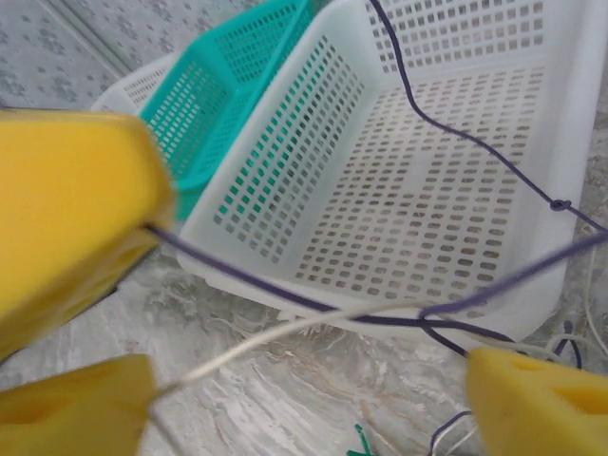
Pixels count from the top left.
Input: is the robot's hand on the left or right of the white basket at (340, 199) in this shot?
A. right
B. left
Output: B.
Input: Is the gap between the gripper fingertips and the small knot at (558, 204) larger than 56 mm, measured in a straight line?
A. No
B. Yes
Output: B.
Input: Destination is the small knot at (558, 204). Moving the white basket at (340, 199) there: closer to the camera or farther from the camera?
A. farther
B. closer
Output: B.
